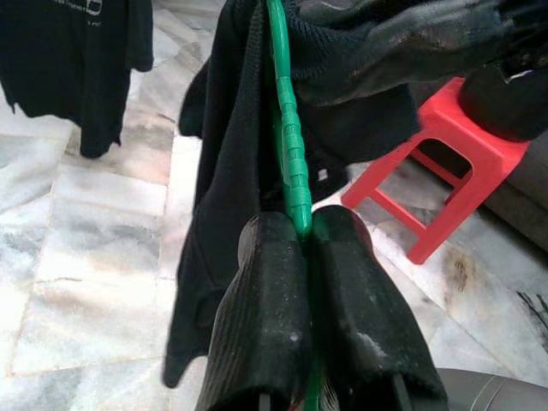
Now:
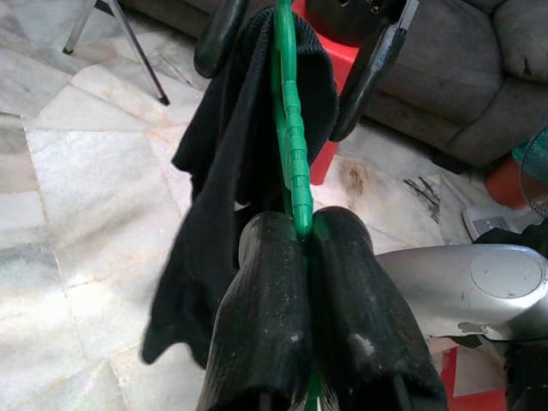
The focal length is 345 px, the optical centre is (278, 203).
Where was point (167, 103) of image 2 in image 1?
hidden
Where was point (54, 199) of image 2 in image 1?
[176, 197]
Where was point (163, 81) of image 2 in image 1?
hidden
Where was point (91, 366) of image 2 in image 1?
[154, 357]
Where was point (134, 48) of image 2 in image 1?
hidden
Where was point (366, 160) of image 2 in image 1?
[478, 256]
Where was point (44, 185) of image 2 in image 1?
[171, 183]
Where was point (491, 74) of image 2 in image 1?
out of view
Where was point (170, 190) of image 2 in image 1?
hidden
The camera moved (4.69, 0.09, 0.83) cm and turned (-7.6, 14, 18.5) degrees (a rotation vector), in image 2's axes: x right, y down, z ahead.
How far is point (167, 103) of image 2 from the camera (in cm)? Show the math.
Same point in image 1: hidden, so can't triangulate
Depth ≈ 121.8 cm
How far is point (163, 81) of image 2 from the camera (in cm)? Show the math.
Same point in image 1: hidden, so can't triangulate
Depth ≈ 127.9 cm
